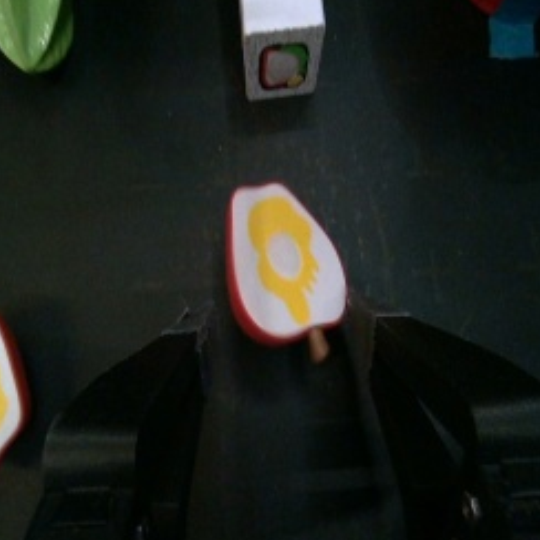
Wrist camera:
<question>Which has the larger depth value, the point at (180,337) or the point at (149,445)?</question>
<answer>point at (180,337)</answer>
<question>distance camera the point at (403,322)
I need it in mm. Digits only.</question>
<answer>112</answer>
<question>Farther one, the point at (71,503) or the point at (388,414)?</question>
<answer>point at (388,414)</answer>
<question>Distance, the point at (388,414) to the point at (180,337)? I need it in mm. Digits only.</question>
<answer>70</answer>
<question>What's the range from the camera to the point at (470,523)? I need it in mm. Digits only.</question>
<answer>74</answer>
<question>the depth at the point at (80,496)? I need it in mm. Digits only.</question>
<answer>69</answer>
<question>The point at (149,445) and the point at (470,523): distance? I need it in mm. Digits only.</question>
<answer>70</answer>
